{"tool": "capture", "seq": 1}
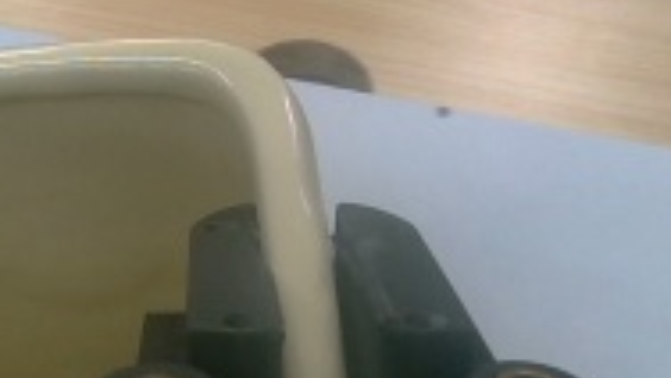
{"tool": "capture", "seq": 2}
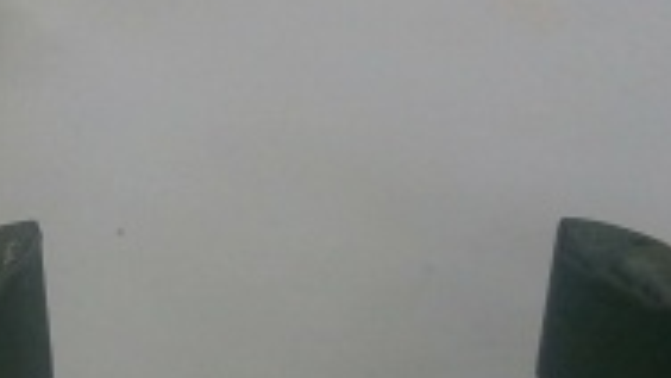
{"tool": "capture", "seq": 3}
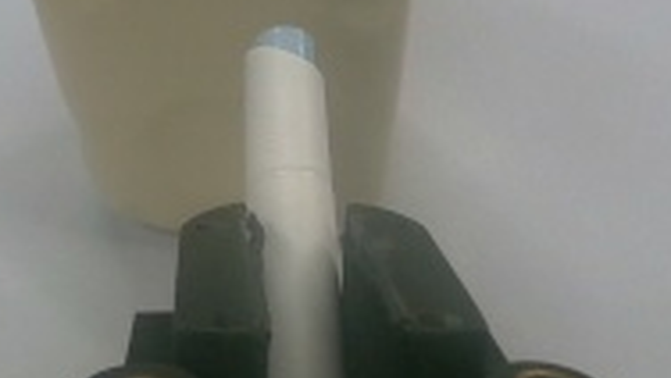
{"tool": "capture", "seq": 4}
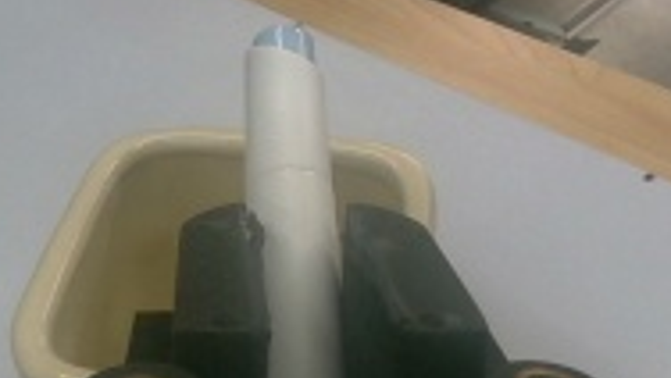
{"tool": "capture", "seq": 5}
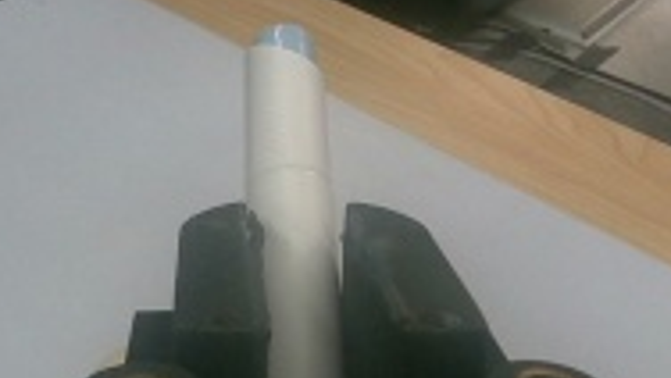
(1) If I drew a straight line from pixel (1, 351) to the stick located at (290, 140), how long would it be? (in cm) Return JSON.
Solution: {"result_cm": 21.2}
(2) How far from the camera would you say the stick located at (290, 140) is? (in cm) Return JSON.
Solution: {"result_cm": 11.2}
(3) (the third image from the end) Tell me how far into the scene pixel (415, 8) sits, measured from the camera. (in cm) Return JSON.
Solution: {"result_cm": 29.1}
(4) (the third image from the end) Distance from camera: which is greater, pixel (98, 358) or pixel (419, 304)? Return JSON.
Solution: {"result": "pixel (98, 358)"}
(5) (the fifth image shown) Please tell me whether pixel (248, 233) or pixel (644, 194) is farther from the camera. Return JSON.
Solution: {"result": "pixel (644, 194)"}
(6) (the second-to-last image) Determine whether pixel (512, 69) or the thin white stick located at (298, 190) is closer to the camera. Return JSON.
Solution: {"result": "thin white stick located at (298, 190)"}
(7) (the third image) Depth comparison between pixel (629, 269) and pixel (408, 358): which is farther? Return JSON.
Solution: {"result": "pixel (629, 269)"}
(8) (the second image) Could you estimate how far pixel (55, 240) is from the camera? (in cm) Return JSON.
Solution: {"result_cm": 17.6}
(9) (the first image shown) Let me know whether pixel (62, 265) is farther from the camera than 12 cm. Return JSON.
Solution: {"result": true}
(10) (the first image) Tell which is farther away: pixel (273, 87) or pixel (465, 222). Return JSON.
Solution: {"result": "pixel (465, 222)"}
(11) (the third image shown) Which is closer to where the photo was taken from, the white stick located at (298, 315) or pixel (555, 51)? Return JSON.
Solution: {"result": "white stick located at (298, 315)"}
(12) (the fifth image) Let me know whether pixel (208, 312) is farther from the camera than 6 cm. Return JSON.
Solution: {"result": true}
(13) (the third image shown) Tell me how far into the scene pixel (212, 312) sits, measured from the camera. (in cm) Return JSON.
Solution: {"result_cm": 7.9}
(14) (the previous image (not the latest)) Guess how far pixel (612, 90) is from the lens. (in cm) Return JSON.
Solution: {"result_cm": 44.1}
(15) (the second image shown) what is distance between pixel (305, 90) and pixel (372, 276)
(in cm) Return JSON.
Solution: {"result_cm": 6.1}
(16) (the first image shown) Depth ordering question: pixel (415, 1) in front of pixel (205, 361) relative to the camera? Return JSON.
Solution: {"result": false}
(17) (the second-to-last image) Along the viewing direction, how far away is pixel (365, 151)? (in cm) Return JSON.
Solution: {"result_cm": 18.7}
